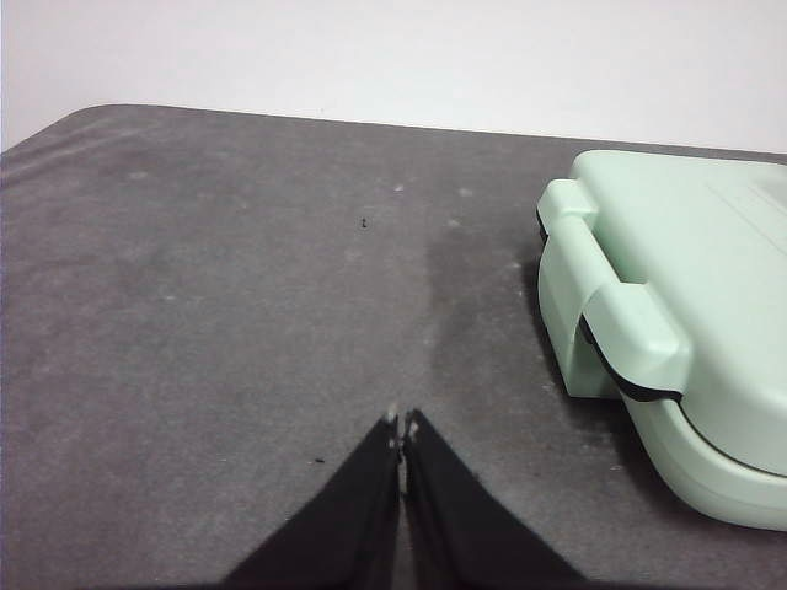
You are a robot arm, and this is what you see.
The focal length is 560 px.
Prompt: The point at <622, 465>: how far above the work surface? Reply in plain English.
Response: Measured up from the work surface, the point at <622, 465> is at 0.0 cm.

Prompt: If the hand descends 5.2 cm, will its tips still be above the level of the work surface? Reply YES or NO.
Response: YES

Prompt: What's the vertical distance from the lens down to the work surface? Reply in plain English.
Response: The camera is 20.5 cm above the work surface.

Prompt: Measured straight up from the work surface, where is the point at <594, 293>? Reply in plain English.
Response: Measured up from the work surface, the point at <594, 293> is at 7.1 cm.

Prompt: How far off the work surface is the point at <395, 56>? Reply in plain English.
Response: Measured up from the work surface, the point at <395, 56> is at 7.7 cm.

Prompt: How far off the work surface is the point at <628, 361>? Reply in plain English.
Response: Relative to the work surface, the height of the point at <628, 361> is 6.9 cm.

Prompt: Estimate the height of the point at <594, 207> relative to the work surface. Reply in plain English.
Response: Relative to the work surface, the height of the point at <594, 207> is 7.9 cm.

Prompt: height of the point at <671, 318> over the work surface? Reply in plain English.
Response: The point at <671, 318> is 8.1 cm above the work surface.

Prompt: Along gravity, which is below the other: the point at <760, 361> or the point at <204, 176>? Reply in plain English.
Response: Of the point at <760, 361> and the point at <204, 176>, the point at <204, 176> is lower.

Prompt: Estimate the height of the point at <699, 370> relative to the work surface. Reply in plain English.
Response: Relative to the work surface, the height of the point at <699, 370> is 7.6 cm.

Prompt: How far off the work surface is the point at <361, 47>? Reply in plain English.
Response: Measured up from the work surface, the point at <361, 47> is at 8.3 cm.

